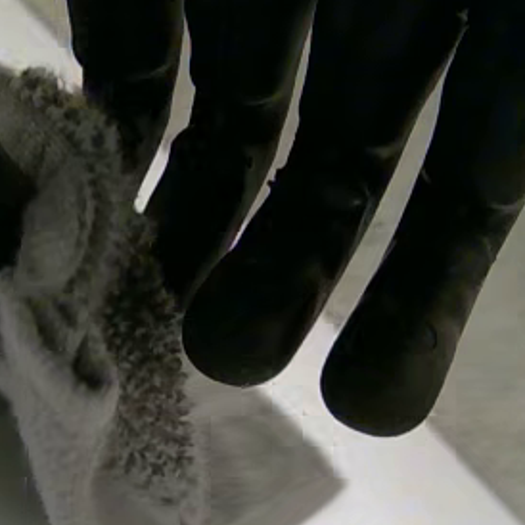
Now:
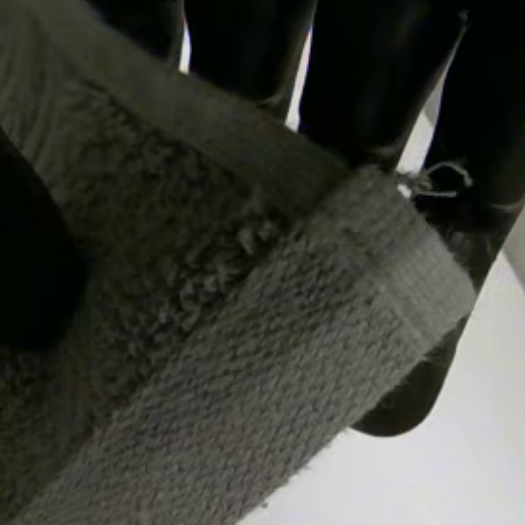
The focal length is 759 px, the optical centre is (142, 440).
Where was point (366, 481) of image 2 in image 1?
out of view
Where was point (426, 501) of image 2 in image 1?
out of view
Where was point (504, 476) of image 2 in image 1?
out of view
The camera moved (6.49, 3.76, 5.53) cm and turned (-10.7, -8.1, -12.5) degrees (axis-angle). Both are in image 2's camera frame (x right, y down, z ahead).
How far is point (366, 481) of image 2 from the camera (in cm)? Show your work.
Match in image 1: out of view, so can't triangulate
Estimated depth ~ 30.9 cm
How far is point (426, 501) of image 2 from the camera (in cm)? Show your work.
Match in image 1: out of view, so can't triangulate
Estimated depth ~ 33.5 cm
